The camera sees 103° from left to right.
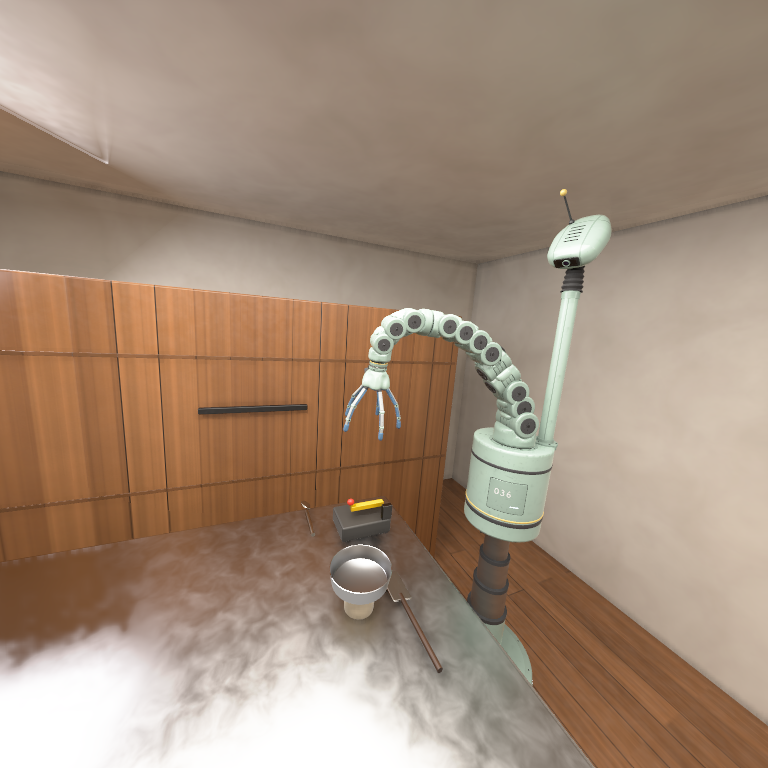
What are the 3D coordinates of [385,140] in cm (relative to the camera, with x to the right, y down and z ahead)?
(0.6, -93.8, 116.8)

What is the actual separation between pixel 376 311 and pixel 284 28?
3.478 ft

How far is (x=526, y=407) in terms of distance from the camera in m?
1.065

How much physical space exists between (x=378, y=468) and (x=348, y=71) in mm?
1739

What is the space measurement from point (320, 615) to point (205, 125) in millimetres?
1737

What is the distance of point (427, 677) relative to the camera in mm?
715

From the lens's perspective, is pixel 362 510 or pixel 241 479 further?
pixel 241 479

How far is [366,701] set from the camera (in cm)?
66.0

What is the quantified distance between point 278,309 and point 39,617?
1.245m

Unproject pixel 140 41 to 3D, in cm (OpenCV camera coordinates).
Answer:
(-65.5, -92.2, 81.6)

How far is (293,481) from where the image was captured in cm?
167.1

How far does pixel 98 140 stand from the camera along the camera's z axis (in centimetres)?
131.5

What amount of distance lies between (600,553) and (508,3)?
104.65 inches

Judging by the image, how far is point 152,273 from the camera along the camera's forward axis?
205.4cm

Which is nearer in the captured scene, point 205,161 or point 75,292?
point 75,292

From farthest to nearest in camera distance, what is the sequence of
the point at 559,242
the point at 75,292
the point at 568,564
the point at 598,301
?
the point at 568,564 → the point at 598,301 → the point at 75,292 → the point at 559,242

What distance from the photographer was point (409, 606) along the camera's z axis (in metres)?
0.895

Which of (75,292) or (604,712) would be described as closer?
(75,292)

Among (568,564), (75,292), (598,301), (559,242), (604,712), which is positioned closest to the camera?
(559,242)

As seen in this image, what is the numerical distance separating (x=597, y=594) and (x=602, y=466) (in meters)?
0.859

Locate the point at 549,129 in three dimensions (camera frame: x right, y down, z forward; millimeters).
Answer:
(568, -873, 1040)

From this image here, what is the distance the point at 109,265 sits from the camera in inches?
77.11

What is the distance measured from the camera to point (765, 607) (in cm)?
137.6
